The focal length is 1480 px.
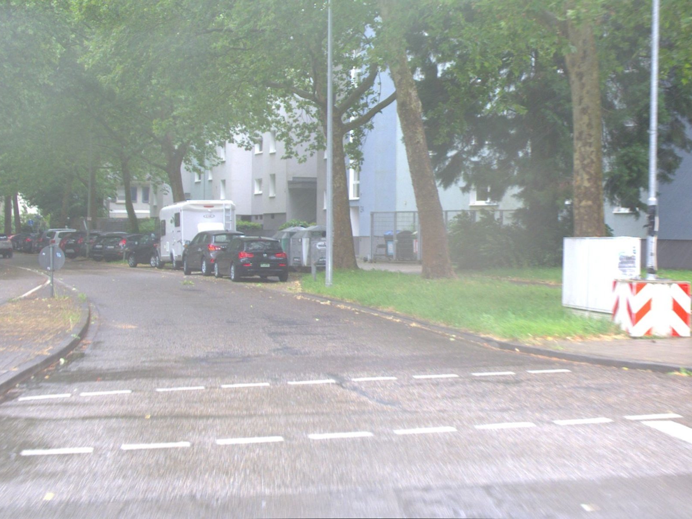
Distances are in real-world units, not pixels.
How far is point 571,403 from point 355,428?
106 inches

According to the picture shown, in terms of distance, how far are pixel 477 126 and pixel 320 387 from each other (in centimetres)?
3099

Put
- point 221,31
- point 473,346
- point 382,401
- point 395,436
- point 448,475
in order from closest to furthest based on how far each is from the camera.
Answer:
point 448,475
point 395,436
point 382,401
point 473,346
point 221,31

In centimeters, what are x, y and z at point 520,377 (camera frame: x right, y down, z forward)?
(184, 123, 1561)

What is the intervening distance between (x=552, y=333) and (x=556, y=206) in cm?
2845

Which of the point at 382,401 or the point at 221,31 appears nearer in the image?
the point at 382,401

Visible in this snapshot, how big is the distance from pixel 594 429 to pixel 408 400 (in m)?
2.62

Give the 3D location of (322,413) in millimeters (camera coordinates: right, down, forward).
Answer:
(-202, 1338, 12993)

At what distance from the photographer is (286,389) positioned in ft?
46.9

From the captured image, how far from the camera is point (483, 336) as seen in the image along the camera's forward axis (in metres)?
21.0

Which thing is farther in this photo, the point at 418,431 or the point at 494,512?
the point at 418,431

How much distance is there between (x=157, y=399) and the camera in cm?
1396

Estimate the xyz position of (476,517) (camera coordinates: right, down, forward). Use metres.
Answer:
(0.71, 1.39, 8.02)

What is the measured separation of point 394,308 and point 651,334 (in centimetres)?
834

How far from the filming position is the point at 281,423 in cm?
1215

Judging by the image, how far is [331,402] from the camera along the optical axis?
13619mm

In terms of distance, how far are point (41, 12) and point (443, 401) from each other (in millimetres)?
50540

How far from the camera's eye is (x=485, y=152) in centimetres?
5477

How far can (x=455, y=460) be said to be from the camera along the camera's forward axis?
394 inches

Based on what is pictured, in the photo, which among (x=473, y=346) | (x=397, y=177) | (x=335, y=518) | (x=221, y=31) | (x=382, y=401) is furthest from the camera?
(x=397, y=177)

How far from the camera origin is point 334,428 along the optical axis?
1171cm

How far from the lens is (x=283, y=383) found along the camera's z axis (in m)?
15.3

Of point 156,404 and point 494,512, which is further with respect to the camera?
point 156,404
